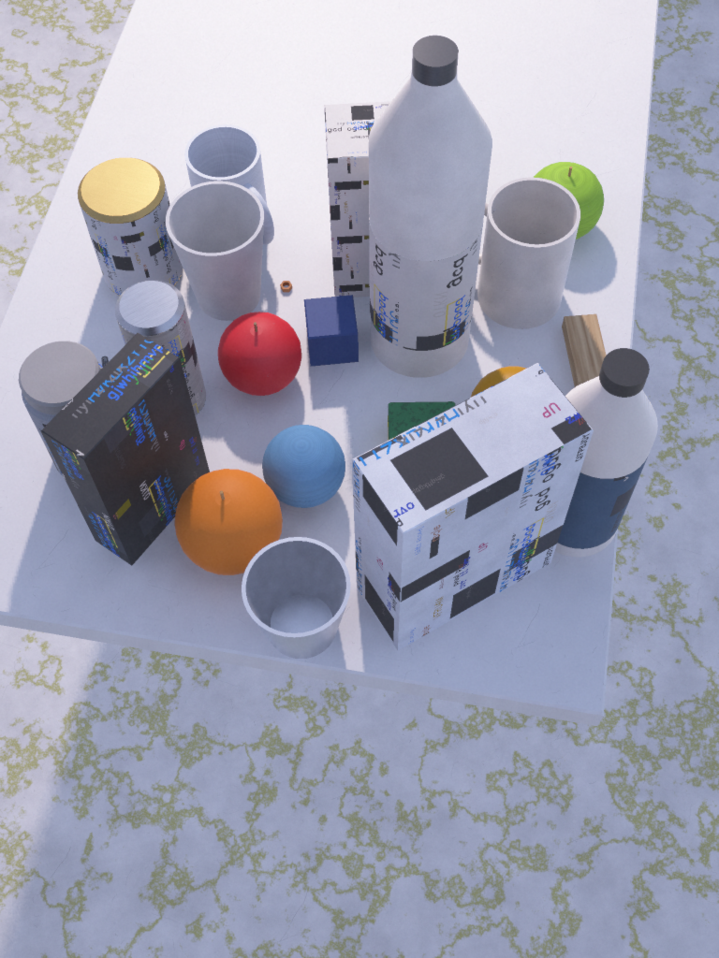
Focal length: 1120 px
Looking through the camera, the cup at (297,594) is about 87.8cm away.
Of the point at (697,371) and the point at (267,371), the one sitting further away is the point at (697,371).
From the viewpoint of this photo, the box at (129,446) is 79.1cm away.
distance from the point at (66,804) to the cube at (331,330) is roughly 83.3cm
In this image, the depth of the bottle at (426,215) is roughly 80.2cm.
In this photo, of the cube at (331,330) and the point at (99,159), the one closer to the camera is the cube at (331,330).
